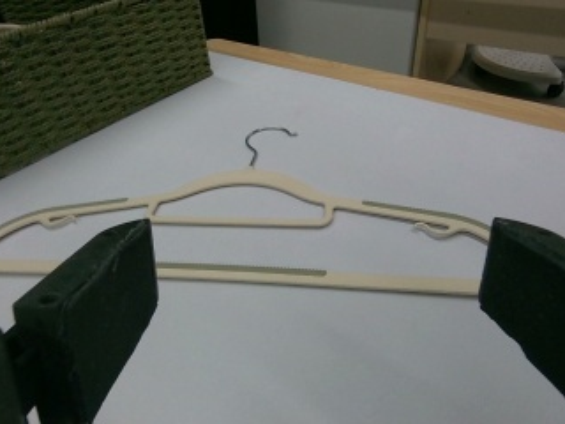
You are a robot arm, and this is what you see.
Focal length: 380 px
(1) distance from camera to the spot at pixel (45,138)? Use cm.
Solution: 40 cm
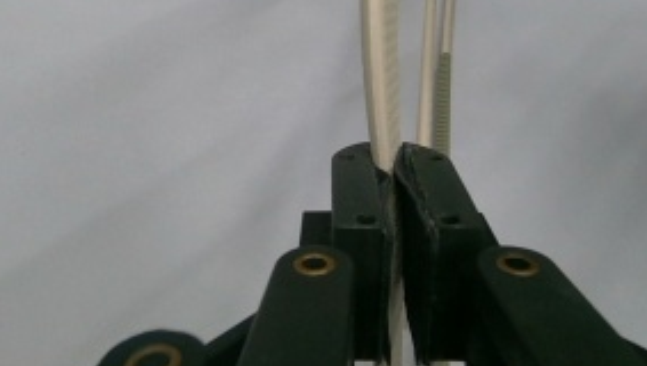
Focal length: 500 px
(2) distance from camera to the spot at pixel (577,229)? Use cm.
Solution: 21 cm
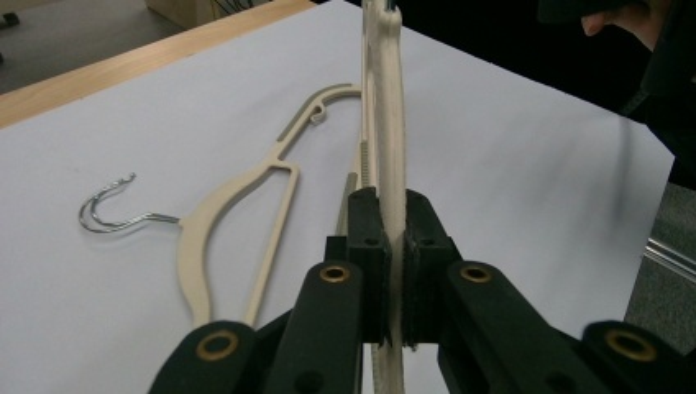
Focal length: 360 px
(3) distance from camera to the spot at pixel (210,63)? Use cm.
Solution: 42 cm
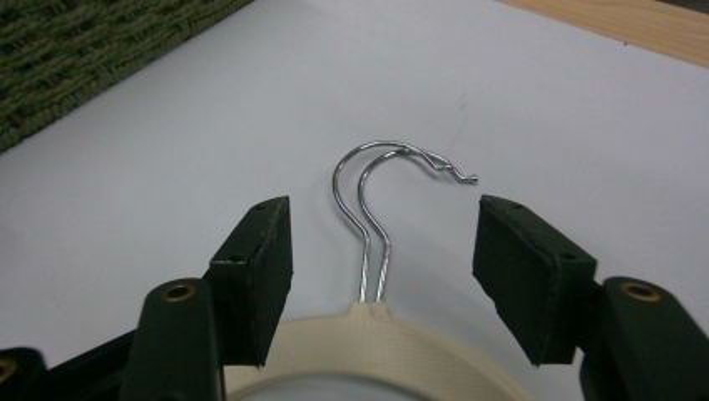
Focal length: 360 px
(4) distance from camera to the spot at pixel (30,104)? Use cm.
Solution: 19 cm
